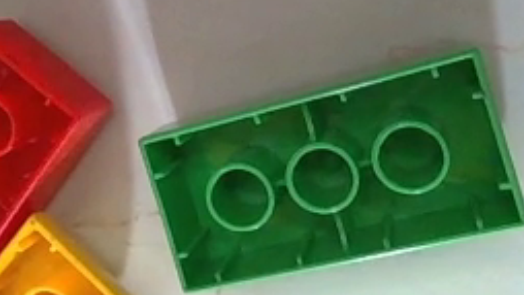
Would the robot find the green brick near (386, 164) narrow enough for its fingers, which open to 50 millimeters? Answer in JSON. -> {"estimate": true}
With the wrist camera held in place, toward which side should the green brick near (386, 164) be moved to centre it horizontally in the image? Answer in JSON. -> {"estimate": "left"}
